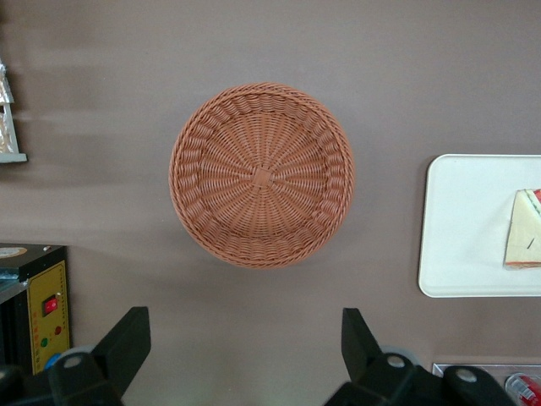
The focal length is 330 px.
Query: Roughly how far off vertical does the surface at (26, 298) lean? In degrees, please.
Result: 0
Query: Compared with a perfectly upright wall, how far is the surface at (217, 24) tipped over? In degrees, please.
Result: 90
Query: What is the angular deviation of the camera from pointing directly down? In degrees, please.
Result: 8
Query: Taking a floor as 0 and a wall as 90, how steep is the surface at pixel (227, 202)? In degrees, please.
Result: 2
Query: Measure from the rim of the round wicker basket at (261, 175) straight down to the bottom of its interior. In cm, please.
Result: 4.9
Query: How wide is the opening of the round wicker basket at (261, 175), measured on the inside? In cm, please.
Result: 27.5
